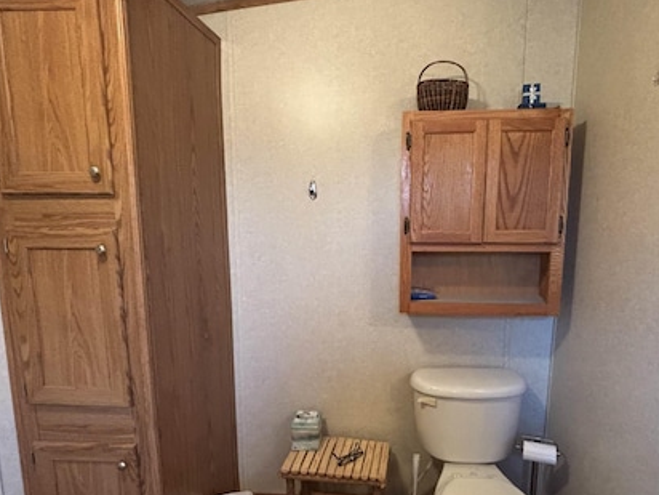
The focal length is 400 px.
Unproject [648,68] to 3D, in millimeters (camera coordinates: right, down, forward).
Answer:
(916, -508, 1091)

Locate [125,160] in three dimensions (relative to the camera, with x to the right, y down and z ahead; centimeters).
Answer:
(-58, -24, 123)

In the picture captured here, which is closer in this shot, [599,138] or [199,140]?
[599,138]

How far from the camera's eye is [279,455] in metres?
1.94

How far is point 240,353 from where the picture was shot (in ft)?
6.34

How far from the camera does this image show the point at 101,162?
1233 mm

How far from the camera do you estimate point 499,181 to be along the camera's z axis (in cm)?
143

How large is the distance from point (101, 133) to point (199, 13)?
0.95 metres

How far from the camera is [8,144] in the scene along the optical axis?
1270mm

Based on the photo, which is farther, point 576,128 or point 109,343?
point 576,128

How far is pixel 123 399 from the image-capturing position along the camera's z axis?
4.23 ft

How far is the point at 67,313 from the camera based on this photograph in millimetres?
1295

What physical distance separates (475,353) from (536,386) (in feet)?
1.04

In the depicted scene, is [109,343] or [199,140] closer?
[109,343]

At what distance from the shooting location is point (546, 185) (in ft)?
4.62

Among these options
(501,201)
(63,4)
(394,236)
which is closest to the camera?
(63,4)

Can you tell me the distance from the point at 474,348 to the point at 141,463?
4.45 ft

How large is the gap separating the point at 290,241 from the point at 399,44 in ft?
3.14

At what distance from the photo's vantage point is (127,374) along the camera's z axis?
4.21 feet

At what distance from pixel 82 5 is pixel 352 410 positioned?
69.6 inches

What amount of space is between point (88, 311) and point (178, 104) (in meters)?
0.76

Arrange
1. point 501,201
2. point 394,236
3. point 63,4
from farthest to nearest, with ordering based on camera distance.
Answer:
point 394,236 > point 501,201 > point 63,4

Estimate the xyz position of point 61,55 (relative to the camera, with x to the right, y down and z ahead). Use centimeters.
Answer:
(-73, -52, 122)
